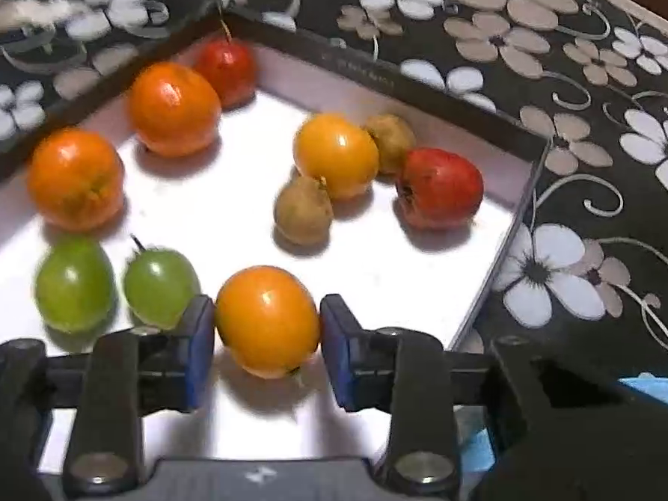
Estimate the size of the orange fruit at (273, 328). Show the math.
Physical size ≈ 3.0 cm
Edges: (237, 272), (298, 368)
Size in the image = √((298 - 237)² + (368 - 272)²) = 114 px
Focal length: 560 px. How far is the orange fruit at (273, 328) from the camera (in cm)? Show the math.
Distance from the camera = focal length · physical size / size in the image = 560 · 3.0 / 114 = 14.7 cm
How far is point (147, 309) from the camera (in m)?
0.180
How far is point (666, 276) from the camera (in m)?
0.202
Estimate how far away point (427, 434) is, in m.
0.063
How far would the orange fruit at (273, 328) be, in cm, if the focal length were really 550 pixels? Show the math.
Distance from the camera = focal length · physical size / size in the image = 550 · 3.0 / 114 = 14.5 cm
